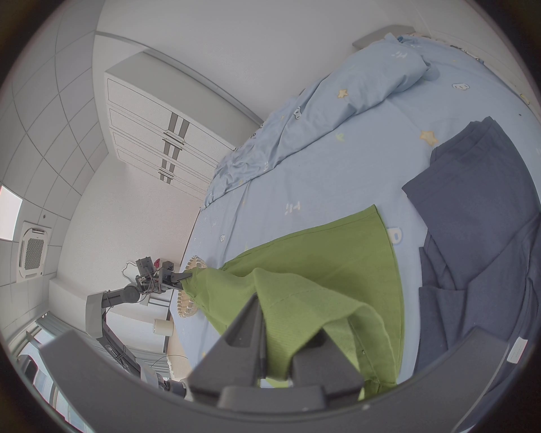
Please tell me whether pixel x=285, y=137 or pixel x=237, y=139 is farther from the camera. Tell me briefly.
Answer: Comparing pixel x=237, y=139 and pixel x=285, y=137, the more distant object is pixel x=237, y=139.
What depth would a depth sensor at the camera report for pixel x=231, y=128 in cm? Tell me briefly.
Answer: From the lens, pixel x=231, y=128 is about 121.5 centimetres away.
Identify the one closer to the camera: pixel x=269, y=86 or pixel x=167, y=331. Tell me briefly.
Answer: Looking at pixel x=269, y=86 and pixel x=167, y=331, what sits nearer the lens is pixel x=269, y=86.
